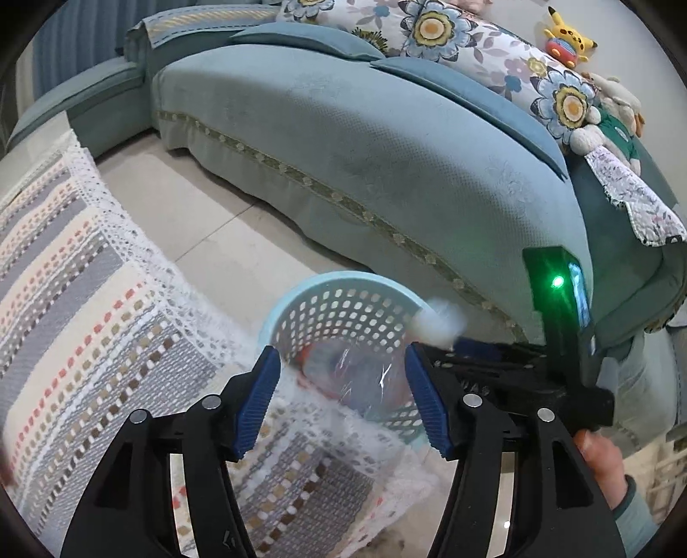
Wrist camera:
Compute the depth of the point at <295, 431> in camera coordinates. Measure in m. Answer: 0.133 m
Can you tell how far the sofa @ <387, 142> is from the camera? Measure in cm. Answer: 42.8 cm
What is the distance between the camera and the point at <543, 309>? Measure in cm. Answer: 12.1 cm
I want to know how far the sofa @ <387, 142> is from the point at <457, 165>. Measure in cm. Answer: 13.2 cm
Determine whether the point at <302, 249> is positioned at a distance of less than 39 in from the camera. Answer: yes
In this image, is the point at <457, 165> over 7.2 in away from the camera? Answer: yes
